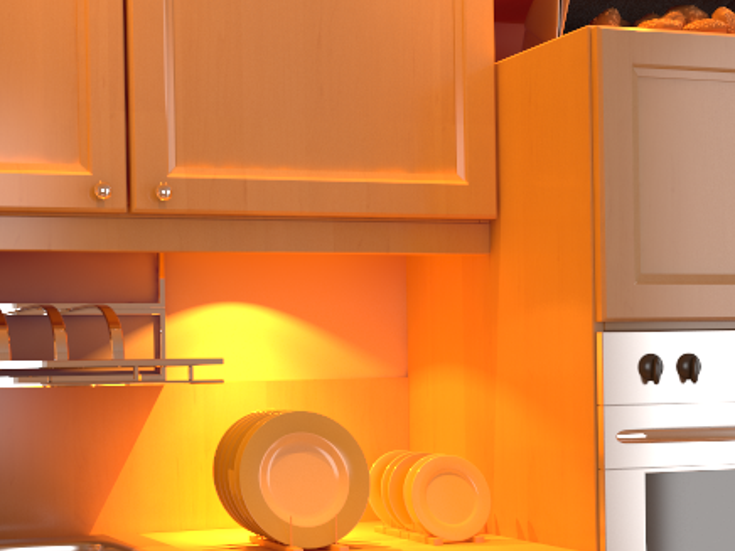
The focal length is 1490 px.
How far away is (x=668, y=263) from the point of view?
220 centimetres

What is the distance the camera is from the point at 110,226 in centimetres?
215

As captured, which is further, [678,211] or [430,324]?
[430,324]

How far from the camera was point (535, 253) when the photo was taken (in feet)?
7.52

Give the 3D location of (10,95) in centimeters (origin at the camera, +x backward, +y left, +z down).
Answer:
(-208, 50, -25)

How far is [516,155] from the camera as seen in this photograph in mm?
2347

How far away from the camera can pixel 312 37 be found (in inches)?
89.9

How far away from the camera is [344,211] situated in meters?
2.27

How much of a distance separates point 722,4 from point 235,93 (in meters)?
0.86

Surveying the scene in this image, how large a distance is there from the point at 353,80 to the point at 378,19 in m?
0.10

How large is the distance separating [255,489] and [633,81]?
2.58 ft

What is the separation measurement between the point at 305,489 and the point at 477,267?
1.61ft

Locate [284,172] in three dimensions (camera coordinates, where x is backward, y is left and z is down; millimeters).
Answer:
(-2245, 125, -152)

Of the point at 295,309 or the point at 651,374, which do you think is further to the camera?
the point at 295,309

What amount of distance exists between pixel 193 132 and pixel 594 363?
663 mm

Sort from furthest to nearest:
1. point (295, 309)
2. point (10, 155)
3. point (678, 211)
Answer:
point (295, 309) → point (678, 211) → point (10, 155)

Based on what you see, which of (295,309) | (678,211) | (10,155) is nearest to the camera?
(10,155)

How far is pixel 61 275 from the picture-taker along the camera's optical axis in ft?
7.94

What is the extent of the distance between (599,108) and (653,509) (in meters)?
0.57

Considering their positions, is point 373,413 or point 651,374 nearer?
point 651,374

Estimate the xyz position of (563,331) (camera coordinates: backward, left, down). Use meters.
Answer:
(-2.22, -0.28, 0.08)

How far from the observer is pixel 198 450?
249 cm

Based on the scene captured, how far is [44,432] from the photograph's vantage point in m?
2.39
